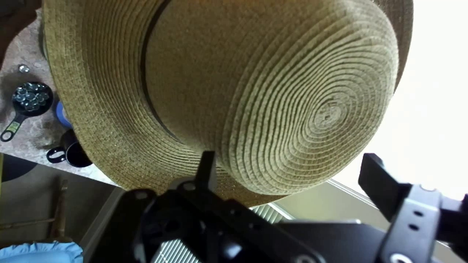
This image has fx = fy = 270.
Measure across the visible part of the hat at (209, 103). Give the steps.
True size ≈ 23.1 cm
Edge pixels: (63, 103), (389, 103)
Size in the image = 389 − 63 = 326 px
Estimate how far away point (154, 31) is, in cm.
18.2
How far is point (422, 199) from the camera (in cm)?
10.6
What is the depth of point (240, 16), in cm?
14.2
